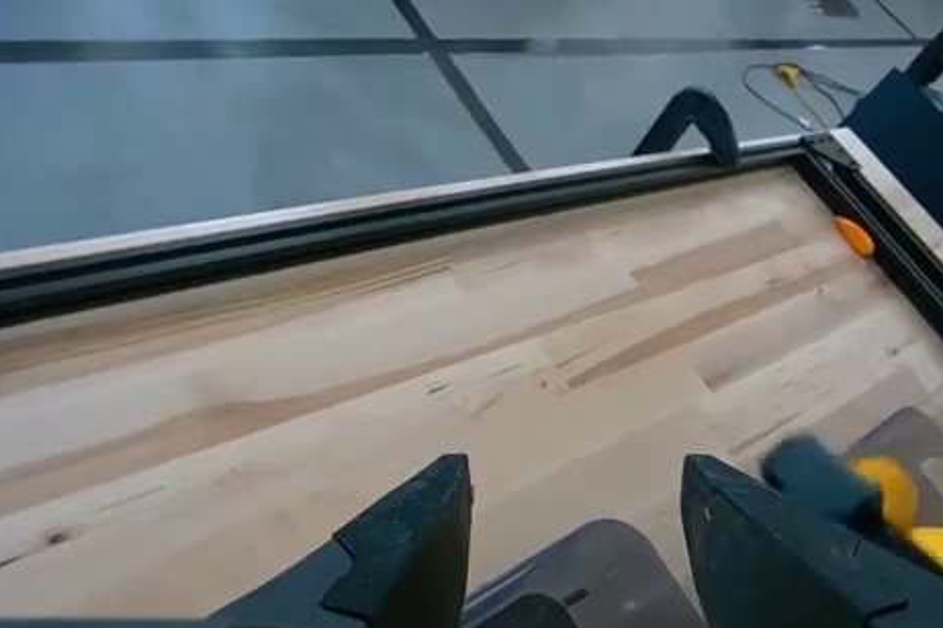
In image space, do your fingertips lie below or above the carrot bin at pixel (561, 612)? above
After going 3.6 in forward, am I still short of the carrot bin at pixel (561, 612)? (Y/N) Y
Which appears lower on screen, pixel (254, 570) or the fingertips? pixel (254, 570)
